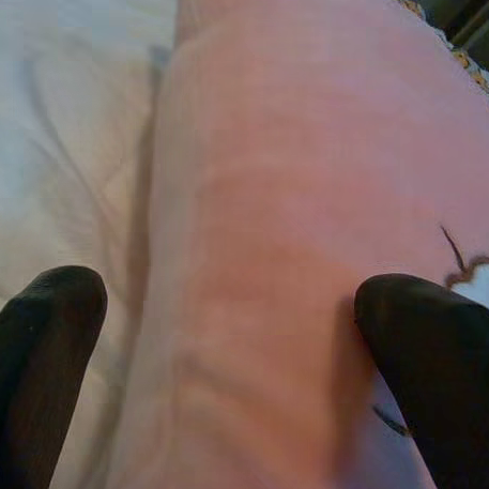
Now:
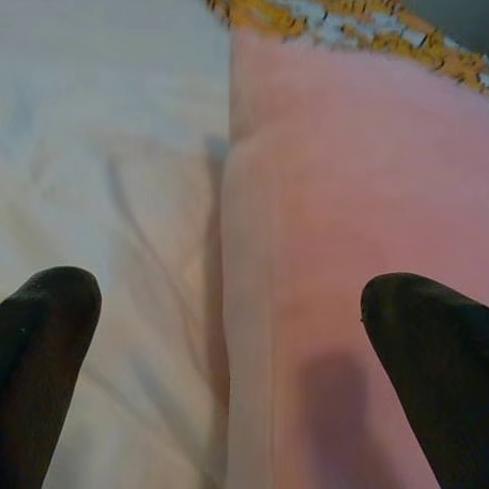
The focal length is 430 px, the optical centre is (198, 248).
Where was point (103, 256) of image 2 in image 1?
[14, 163]
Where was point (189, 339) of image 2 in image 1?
[108, 257]
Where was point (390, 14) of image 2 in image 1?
out of view
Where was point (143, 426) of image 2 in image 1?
hidden
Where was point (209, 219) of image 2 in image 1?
[136, 135]
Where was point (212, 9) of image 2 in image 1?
out of view
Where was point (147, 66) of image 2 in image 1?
out of view
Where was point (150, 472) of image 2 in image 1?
hidden
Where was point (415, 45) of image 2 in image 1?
out of view
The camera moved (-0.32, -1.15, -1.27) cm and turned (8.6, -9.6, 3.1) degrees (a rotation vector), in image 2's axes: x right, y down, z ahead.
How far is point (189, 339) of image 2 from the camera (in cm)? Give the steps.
Match in image 1: (108, 257)
Lens distortion: small
Without the rotation = (108, 257) rotated by (-8.6, 9.6, -3.1) degrees = (183, 324)
Parallax in y = 324 - 339 = -15 px
Pixels from centre = 324 - 248 = 76 px
Depth = (focal length * move down - pixels from centre * move ahead) / parallax = (430 * (-1.15) - 76 * (-1.27)) / (-15) = (-494.5 - (-96.52)) / (-15) = -397.98 / (-15) = 26.5 cm
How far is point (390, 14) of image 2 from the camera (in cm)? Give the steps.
Match in image 1: out of view, so can't triangulate
Depth: about 111.2 cm
